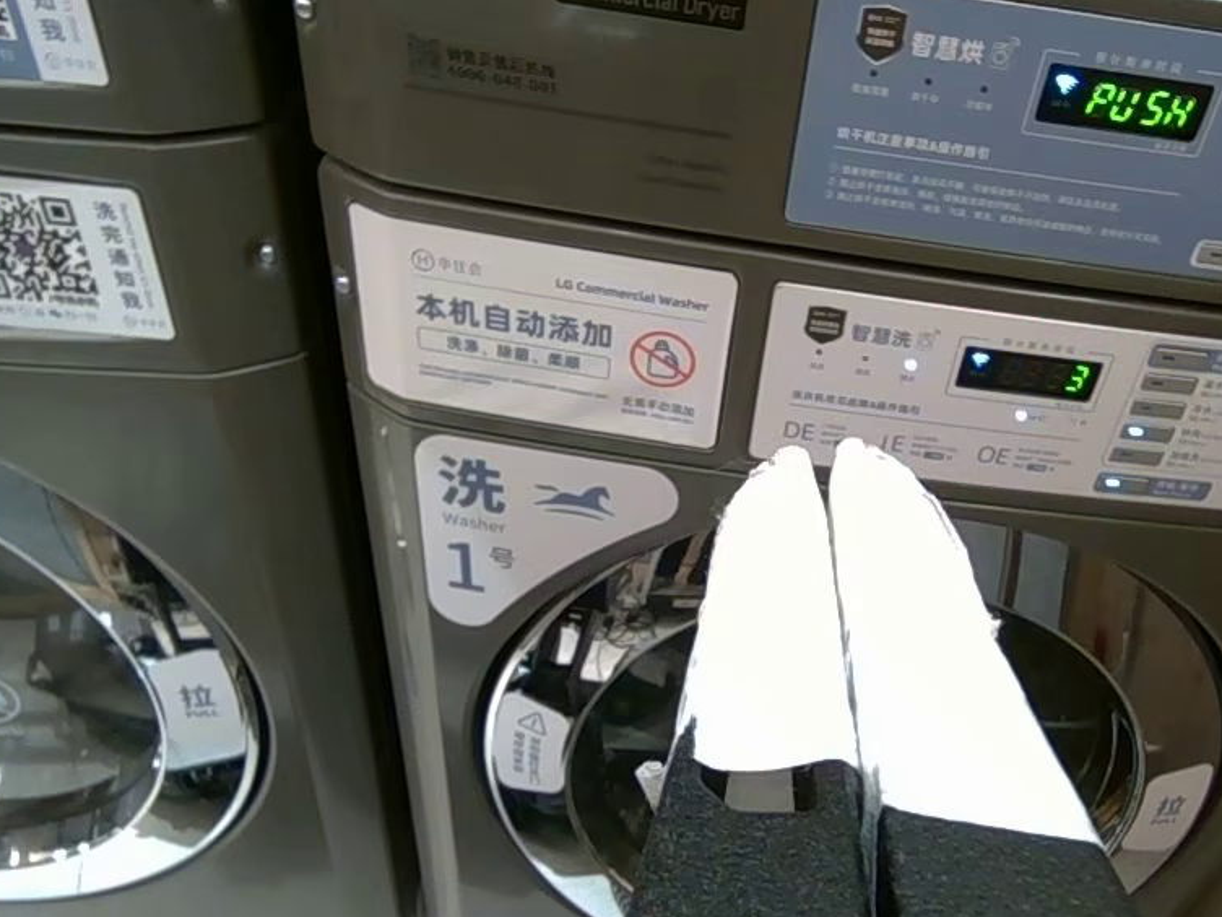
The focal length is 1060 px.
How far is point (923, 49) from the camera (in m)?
0.424
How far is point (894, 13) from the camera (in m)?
0.417
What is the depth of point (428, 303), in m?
0.525
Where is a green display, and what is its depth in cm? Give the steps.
Pixel: (1156, 108)
Opposite edges: (1041, 90), (1207, 114)
Size in pixels = √((1207 - 1041)² + (114 - 90)²) = 168 px
Actual size ≈ 7.0 cm
Distance from the camera = focal length · actual size / size in pixels = 1060 · 7.0 / 168 = 44.2 cm
